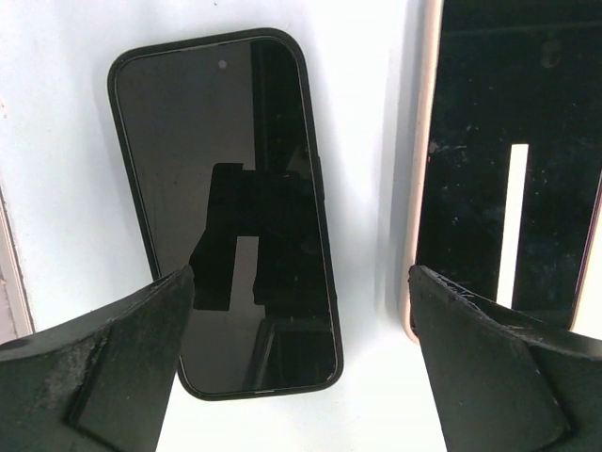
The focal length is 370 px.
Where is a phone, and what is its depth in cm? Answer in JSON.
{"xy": [212, 112], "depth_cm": 13.8}
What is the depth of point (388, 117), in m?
0.144
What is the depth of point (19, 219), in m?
0.157
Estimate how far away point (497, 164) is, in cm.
13.8
